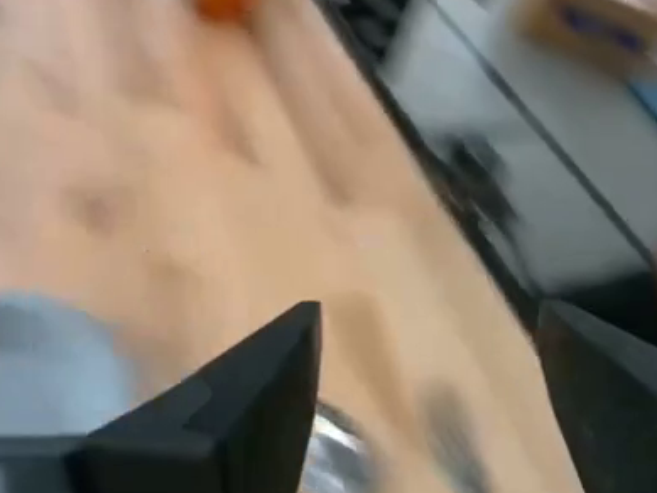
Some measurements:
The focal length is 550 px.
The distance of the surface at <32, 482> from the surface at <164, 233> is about 12.0 inches.
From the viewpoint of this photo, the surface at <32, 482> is 1.5 inches away.
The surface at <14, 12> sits 16.2 inches from the camera.
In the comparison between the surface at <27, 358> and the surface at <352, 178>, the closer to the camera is the surface at <27, 358>.
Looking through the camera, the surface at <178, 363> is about 11.2 inches away.
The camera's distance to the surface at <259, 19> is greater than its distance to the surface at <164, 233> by 6.5 inches.
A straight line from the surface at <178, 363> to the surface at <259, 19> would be 13.4 inches long.
